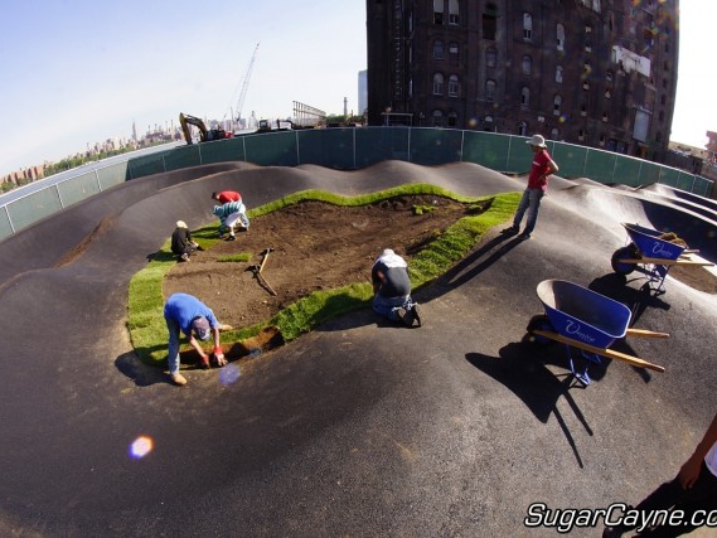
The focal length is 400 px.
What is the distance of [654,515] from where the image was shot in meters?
4.43

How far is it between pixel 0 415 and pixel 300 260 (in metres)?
8.21

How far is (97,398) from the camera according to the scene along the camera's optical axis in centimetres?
748

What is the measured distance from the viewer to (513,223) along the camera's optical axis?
11.4 metres

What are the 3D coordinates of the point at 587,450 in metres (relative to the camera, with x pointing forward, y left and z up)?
(5.92, -3.32, -2.63)

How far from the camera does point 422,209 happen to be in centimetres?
1598

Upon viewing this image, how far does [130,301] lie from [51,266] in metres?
6.56

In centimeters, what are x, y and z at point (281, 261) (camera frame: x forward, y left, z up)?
(1337, 256, 25)

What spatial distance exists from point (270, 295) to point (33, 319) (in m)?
5.48

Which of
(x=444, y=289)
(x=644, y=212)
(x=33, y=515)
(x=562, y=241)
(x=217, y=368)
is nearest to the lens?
(x=33, y=515)

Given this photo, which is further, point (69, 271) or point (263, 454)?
point (69, 271)

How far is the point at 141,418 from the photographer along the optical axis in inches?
270

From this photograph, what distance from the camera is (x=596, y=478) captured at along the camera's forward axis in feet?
18.4

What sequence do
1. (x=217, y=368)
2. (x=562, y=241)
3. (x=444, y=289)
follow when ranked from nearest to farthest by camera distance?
(x=217, y=368) → (x=444, y=289) → (x=562, y=241)

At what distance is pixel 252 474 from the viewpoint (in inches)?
215

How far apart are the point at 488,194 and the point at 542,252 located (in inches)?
311

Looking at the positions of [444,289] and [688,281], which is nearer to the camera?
[444,289]

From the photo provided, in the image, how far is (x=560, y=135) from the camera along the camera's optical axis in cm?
5144

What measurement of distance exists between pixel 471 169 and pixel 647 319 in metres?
14.2

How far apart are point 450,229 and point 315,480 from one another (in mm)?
8304

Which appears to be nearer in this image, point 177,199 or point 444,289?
point 444,289

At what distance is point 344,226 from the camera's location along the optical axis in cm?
1616

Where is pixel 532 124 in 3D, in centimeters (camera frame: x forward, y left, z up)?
(4936, -2102, 1755)
